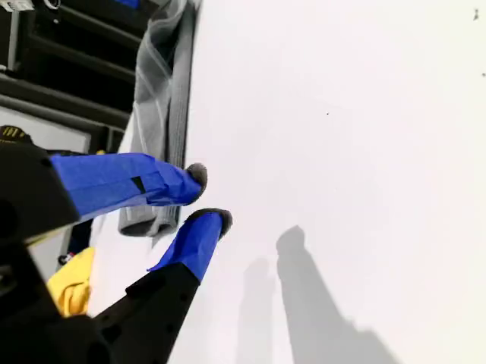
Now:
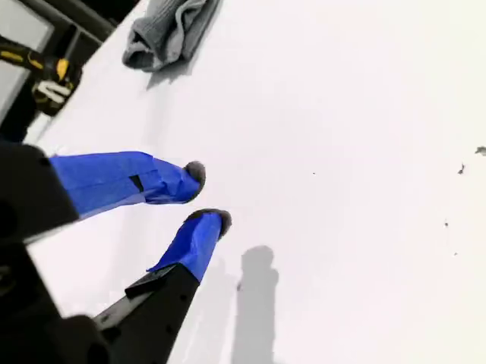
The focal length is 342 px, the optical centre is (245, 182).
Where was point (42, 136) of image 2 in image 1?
[100, 223]
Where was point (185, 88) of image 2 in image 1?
[194, 117]
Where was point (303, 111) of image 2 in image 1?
[294, 72]
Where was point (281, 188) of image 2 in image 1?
[296, 149]
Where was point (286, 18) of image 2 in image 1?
[257, 11]
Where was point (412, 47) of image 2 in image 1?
out of view
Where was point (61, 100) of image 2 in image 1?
hidden
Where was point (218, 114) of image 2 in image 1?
[225, 121]
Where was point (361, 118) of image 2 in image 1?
[347, 44]
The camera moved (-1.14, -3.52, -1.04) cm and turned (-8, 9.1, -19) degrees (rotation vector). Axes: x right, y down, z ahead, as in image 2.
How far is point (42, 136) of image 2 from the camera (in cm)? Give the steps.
Match in image 1: (100, 223)
Lens distortion: small
Without the rotation = (100, 223) rotated by (8, -9.1, 19) degrees = (33, 114)
Parallax in y = 114 - 136 = -22 px
Pixels from centre = 114 - 182 = -68 px
Depth = (focal length · move down - pixels from centre · move ahead) / parallax = (342 · (-3.52) - (-68) · (-1.04)) / (-22) = (-1203.84 - 70.72) / (-22) = -1274.56 / (-22) = 57.9 cm
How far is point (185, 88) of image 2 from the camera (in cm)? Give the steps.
Match in image 1: (194, 117)
Lens distortion: small
Without the rotation = (194, 117) rotated by (8, -9.1, 19) degrees = (169, 40)
Parallax in y = 40 - 88 = -48 px
Pixels from centre = 40 - 182 = -142 px
Depth = (focal length · move down - pixels from centre · move ahead) / parallax = (342 · (-3.52) - (-142) · (-1.04)) / (-48) = (-1203.84 - 147.68) / (-48) = -1351.52 / (-48) = 28.2 cm
